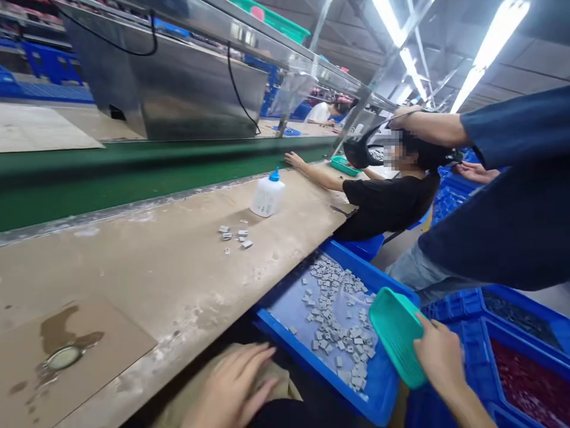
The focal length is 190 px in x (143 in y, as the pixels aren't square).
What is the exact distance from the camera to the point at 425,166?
0.681m

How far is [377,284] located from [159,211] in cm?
76.3

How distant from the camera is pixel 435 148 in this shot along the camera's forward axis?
0.661m

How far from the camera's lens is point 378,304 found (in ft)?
1.698

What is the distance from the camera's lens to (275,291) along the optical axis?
61.1 cm

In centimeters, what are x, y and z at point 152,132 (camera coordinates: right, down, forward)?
(-52.5, -43.1, 79.3)

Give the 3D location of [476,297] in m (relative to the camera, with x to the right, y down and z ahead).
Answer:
(1.240, 0.717, 1.126)

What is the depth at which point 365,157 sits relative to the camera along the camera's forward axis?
2.006ft

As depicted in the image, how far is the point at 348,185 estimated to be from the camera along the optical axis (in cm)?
76.9

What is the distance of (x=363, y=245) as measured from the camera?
0.970 m

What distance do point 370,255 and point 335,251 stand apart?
0.291m

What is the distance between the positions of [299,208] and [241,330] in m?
0.658

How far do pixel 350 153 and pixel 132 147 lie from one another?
784mm

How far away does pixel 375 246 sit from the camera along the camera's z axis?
3.273 ft

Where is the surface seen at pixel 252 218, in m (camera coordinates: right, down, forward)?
(-0.095, 0.018, 0.580)

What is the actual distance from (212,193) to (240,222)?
16.6cm

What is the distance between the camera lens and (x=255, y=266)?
45.1 centimetres

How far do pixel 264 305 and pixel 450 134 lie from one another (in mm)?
766
